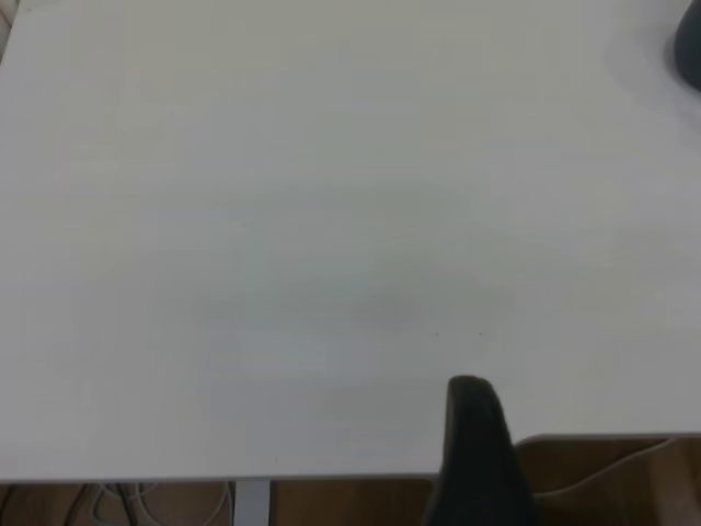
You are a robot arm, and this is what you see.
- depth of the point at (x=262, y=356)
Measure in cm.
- approx. 49.0 cm
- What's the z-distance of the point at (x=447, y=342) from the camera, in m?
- approx. 0.490 m
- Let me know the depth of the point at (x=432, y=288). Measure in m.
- approx. 0.509 m
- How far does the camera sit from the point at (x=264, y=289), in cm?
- approx. 51.3 cm
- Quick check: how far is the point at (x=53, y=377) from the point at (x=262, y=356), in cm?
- approx. 15.0 cm
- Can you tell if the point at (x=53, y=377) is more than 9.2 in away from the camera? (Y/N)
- Y
